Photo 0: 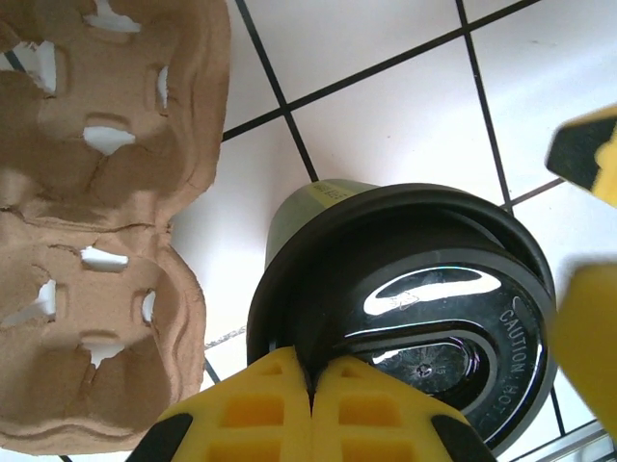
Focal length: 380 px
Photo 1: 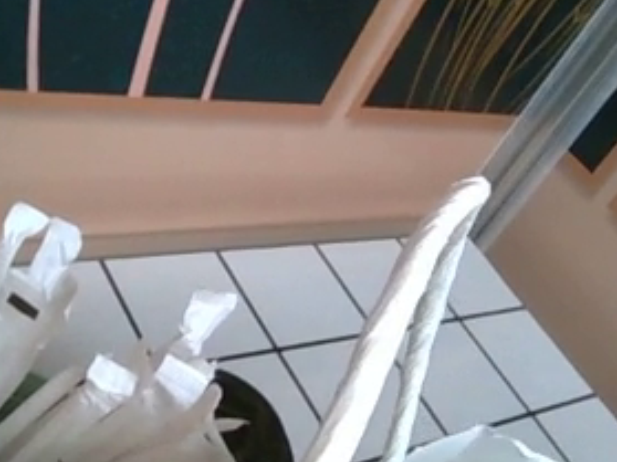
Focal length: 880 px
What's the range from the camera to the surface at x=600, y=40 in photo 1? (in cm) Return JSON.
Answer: {"answer_cm": 79.2}
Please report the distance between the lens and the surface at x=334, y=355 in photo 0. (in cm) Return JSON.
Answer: {"answer_cm": 8.5}
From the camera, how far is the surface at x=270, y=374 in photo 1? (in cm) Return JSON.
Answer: {"answer_cm": 60.3}
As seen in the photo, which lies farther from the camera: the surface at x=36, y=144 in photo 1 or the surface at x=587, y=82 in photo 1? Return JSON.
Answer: {"answer": "surface at x=587, y=82 in photo 1"}
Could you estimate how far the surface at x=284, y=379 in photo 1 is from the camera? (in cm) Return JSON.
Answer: {"answer_cm": 60.5}
